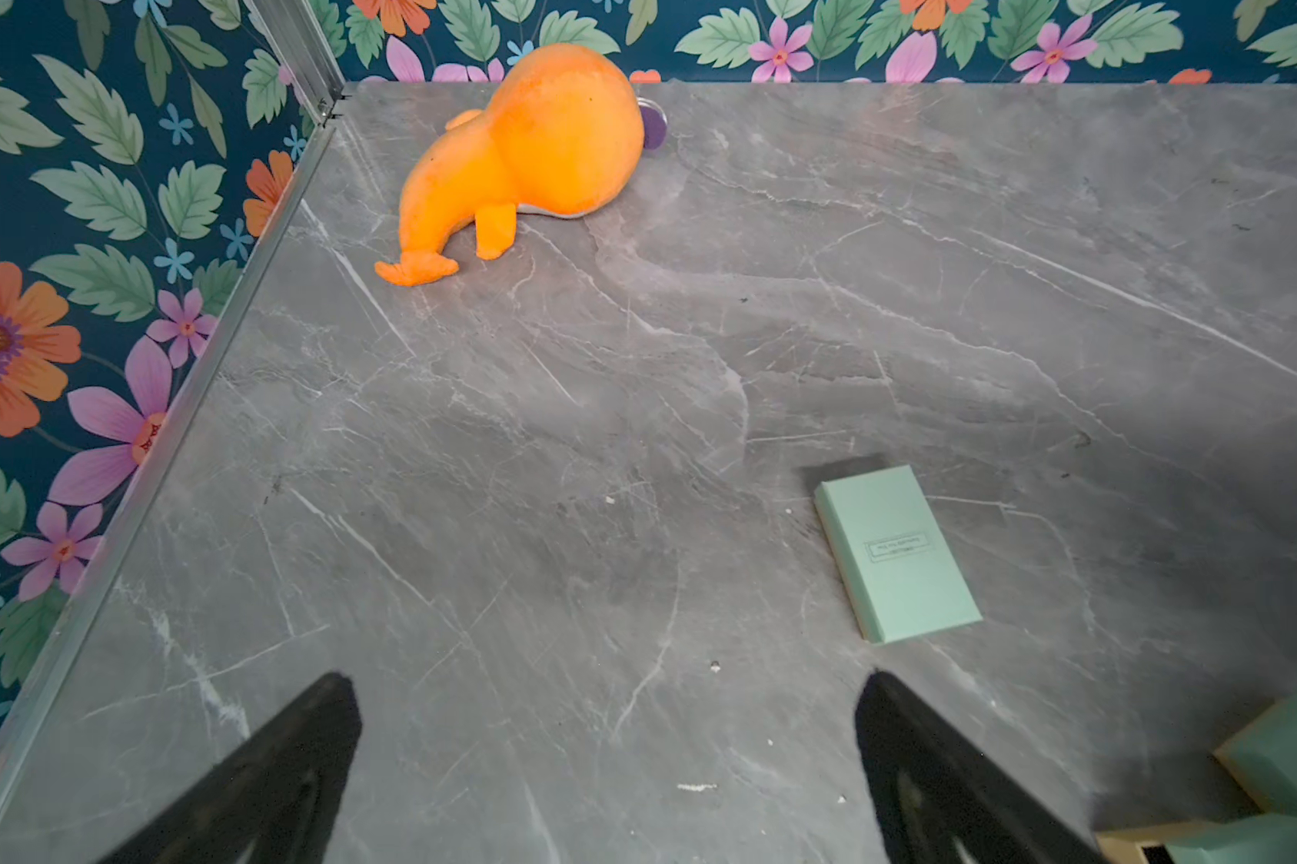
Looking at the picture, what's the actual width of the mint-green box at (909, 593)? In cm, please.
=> 5 centimetres
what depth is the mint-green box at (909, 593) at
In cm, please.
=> 26 centimetres
